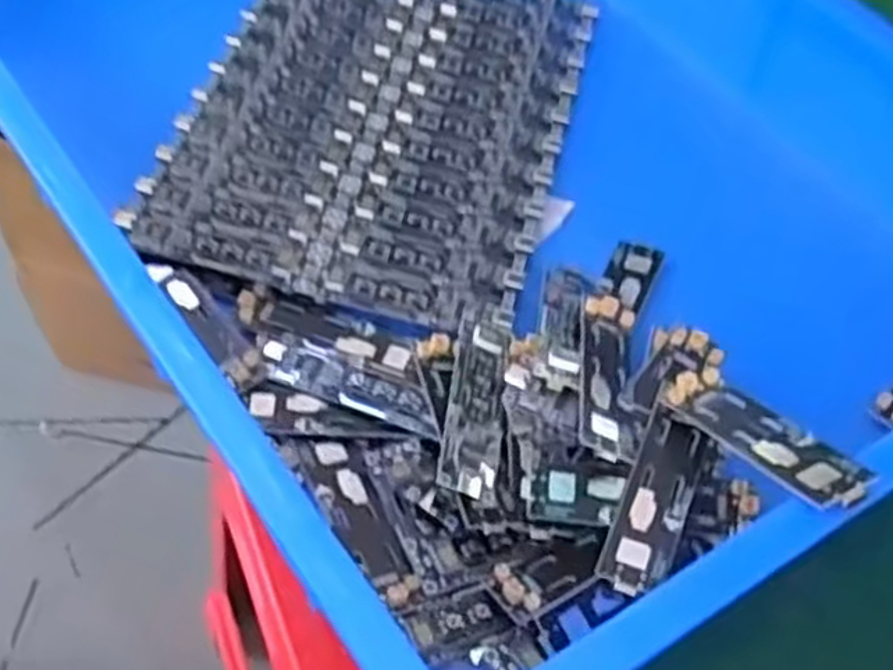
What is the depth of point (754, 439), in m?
0.347
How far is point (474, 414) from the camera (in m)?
0.392
